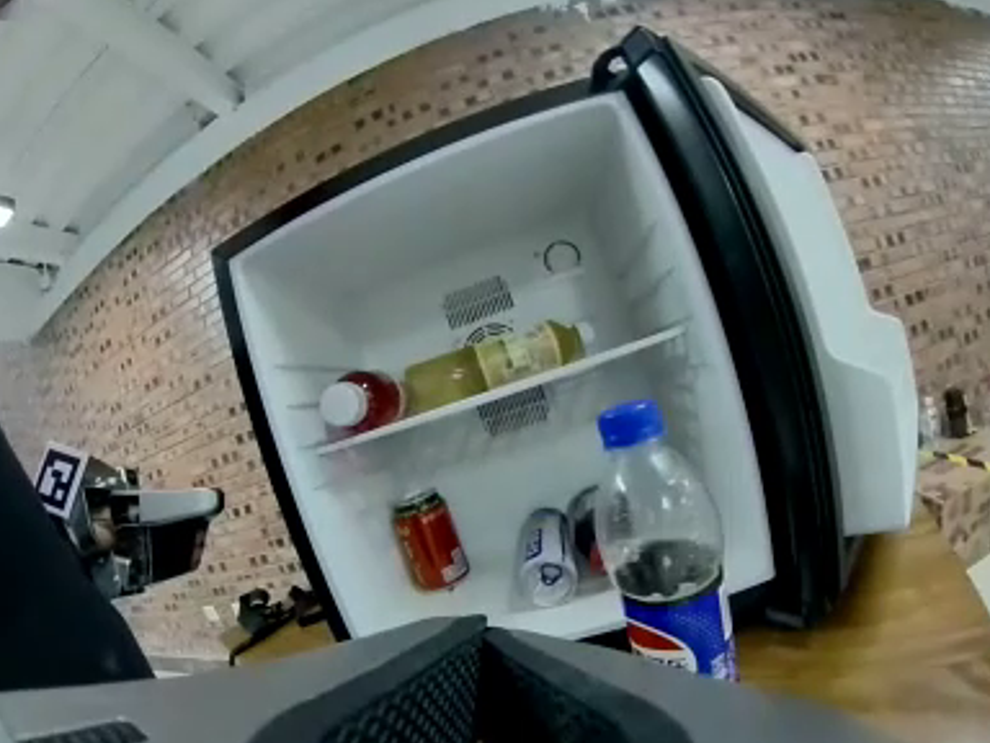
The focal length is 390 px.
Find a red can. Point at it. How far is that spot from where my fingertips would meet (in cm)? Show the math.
Where the fingertips would meet: pixel (467, 605), depth ≈ 10.7 cm
Red can: pixel (426, 535), depth ≈ 45.2 cm
Ahead = object depth - fingertip depth = 45.2 - 10.7 = 34.5 cm
Right of the fingertips ≈ -7.1 cm
Down from the fingertips ≈ 8.2 cm
Distance = √(ahead² + right² + down²) = √(34.5² + (-7.1)² + 8.2²) = 36.2 cm
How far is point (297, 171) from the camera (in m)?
1.38
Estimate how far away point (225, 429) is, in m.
1.55
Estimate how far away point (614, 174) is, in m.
0.34
